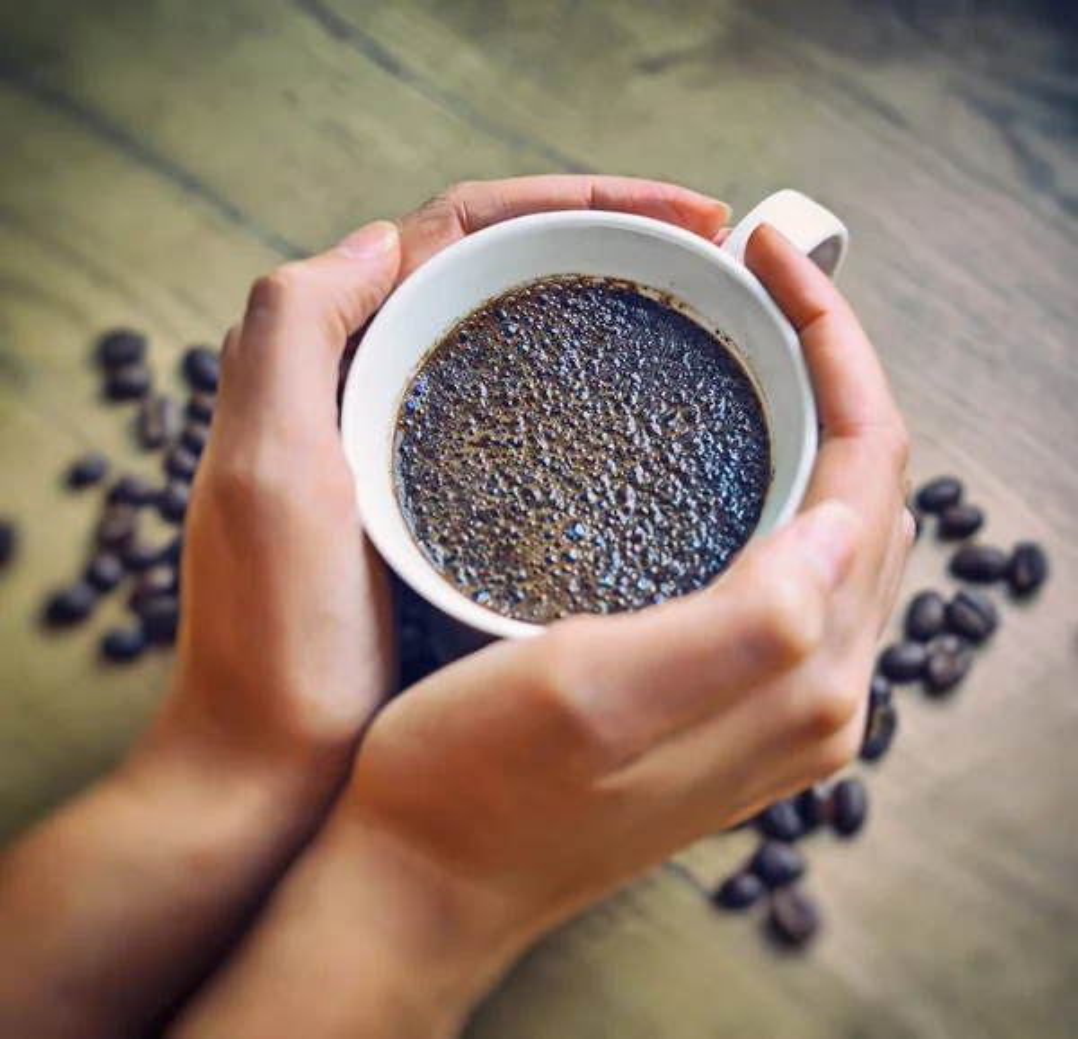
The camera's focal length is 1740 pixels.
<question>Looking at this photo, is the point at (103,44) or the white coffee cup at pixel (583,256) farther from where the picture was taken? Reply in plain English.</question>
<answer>That's the point at (103,44).</answer>
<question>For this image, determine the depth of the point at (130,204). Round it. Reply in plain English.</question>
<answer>I'd say 0.41 meters.</answer>
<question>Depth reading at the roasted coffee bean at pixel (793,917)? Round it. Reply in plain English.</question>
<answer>Approximately 0.36 meters.</answer>
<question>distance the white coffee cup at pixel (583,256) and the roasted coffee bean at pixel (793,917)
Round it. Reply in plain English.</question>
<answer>I get 0.14 meters.</answer>
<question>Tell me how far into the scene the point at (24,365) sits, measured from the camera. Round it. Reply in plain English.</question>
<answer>0.40 meters, roughly.</answer>
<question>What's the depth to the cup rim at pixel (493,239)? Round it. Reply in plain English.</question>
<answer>It's about 0.32 meters away.</answer>
